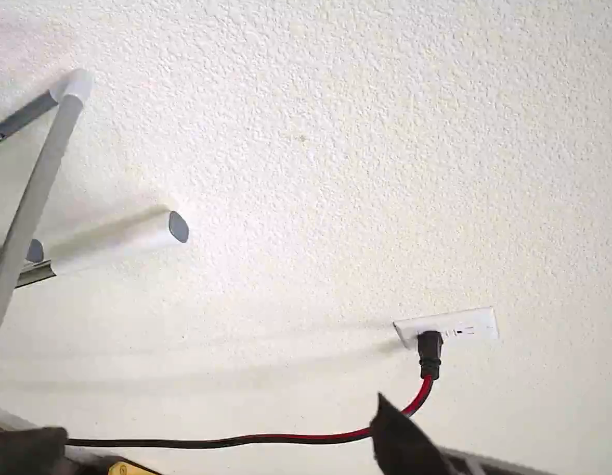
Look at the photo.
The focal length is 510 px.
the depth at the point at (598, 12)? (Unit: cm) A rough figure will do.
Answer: The distance between the lens and the point at (598, 12) is 33 centimetres.
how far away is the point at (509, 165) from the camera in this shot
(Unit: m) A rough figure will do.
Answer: The distance from the camera to the point at (509, 165) is 0.43 metres.
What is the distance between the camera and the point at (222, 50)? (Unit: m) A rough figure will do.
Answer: Measured from the camera, the point at (222, 50) is 0.36 metres away.
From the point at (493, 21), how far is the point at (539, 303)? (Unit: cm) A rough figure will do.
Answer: A string stretched from the point at (493, 21) to the point at (539, 303) would measure 34 centimetres.
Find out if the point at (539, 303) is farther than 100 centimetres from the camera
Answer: No
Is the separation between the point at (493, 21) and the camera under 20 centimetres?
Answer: No
